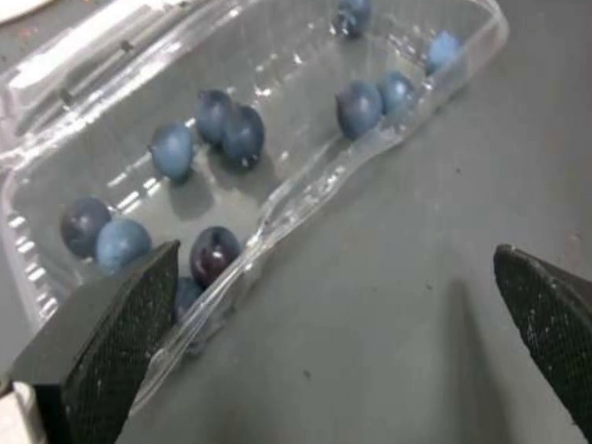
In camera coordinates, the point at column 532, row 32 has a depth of 7.9 inches.
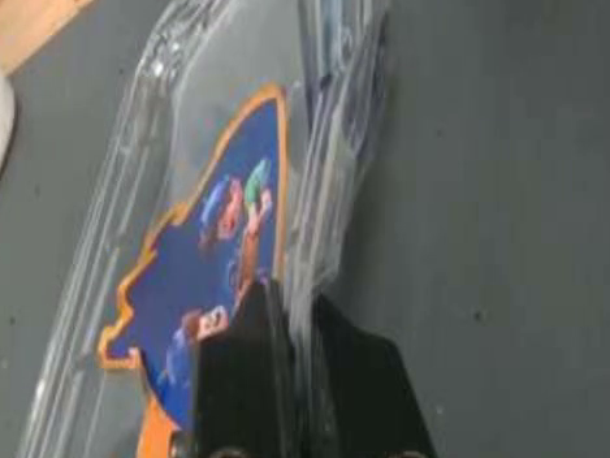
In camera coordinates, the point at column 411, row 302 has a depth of 6.1 inches.
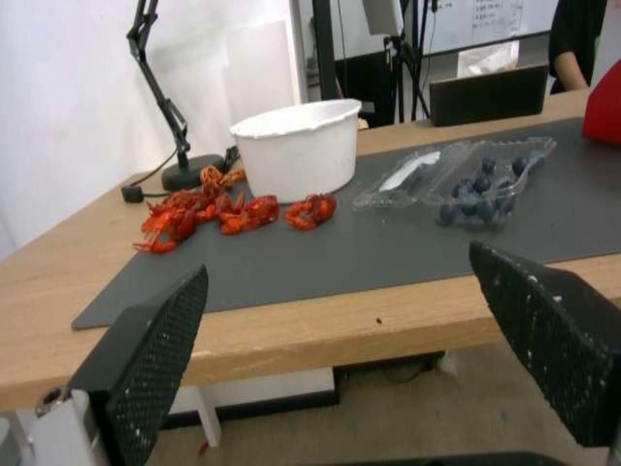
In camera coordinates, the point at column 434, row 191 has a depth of 14.8 inches.
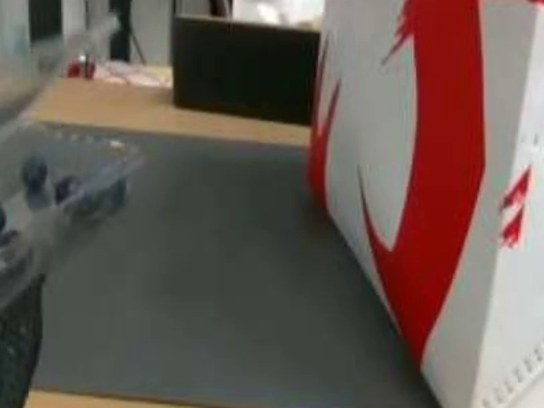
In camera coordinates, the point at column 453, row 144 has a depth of 10.4 inches.
